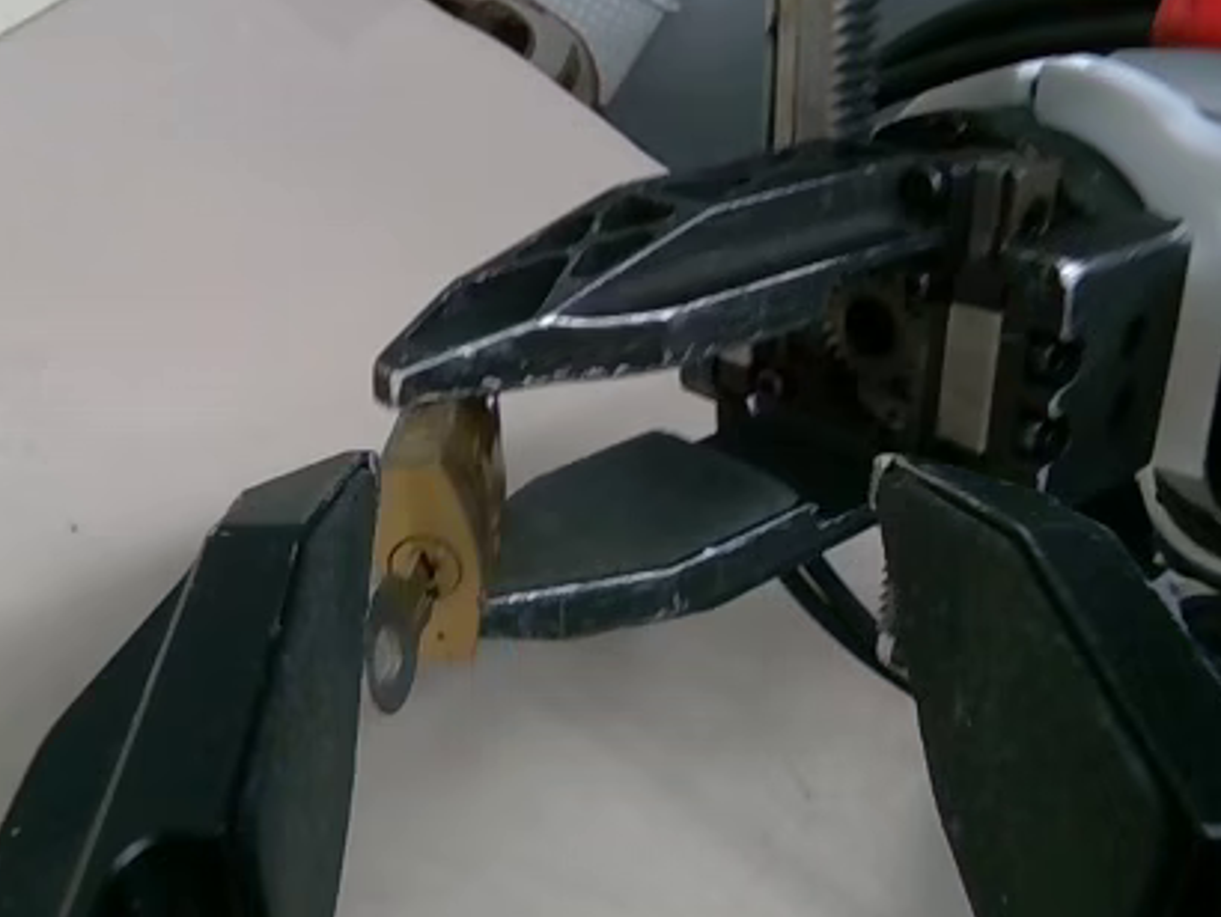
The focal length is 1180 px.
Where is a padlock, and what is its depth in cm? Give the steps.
Location: (436, 549)
Endpoints: (426, 654), (449, 399)
Size in pixels = √((449 - 426)² + (654 - 399)²) = 256 px
Actual size ≈ 2.6 cm
Depth = focal length × actual size / size in pixels = 1180 × 2.6 / 256 = 12.0 cm
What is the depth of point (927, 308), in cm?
14.9
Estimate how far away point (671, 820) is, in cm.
29.5
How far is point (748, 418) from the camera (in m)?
0.175
